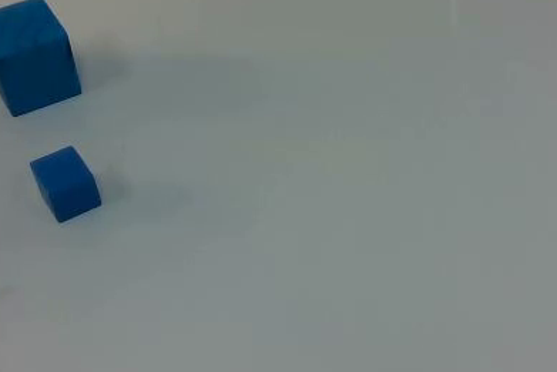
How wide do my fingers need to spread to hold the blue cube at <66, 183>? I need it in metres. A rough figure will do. 0.03 meters
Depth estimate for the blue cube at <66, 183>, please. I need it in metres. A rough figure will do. 0.51 meters
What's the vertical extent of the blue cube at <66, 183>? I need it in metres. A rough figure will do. 0.03 meters
